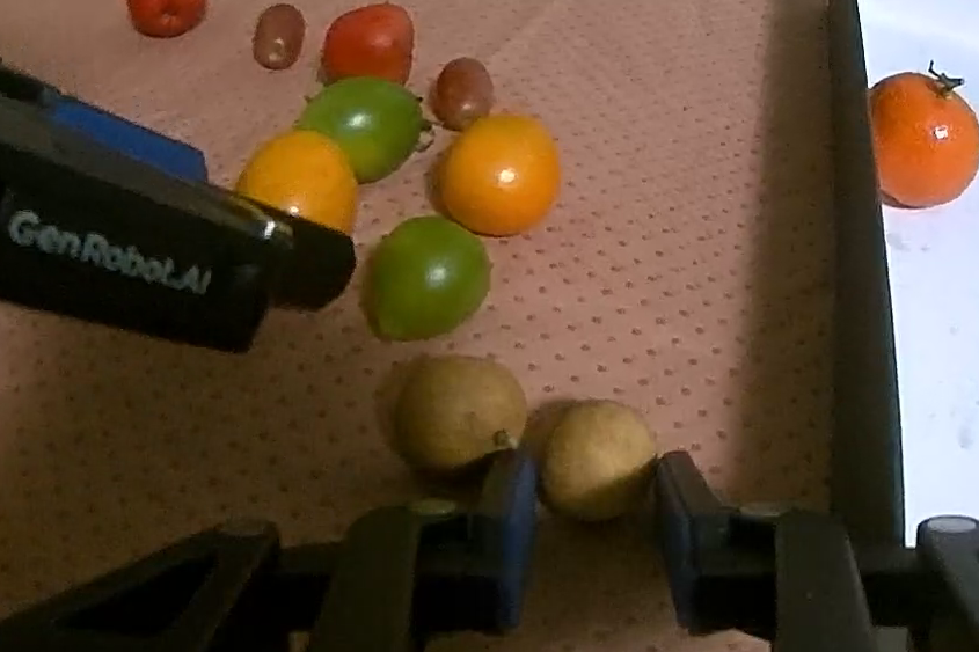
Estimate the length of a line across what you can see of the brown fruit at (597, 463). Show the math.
True span ~ 2.2 cm
Endpoints: (587, 400), (607, 518)
Apparent span = sqrt((607 - 587)**2 + (518 - 400)**2) = 120 px
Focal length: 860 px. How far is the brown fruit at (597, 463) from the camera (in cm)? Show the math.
Distance from the camera = focal length * true span / apparent span = 860 * 2.2 / 120 = 15.8 cm
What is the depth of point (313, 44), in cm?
29.3
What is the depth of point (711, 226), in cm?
23.8
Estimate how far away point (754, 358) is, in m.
0.203
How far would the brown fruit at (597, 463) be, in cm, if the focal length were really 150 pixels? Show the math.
Distance from the camera = focal length * true span / apparent span = 150 * 2.2 / 120 = 2.8 cm
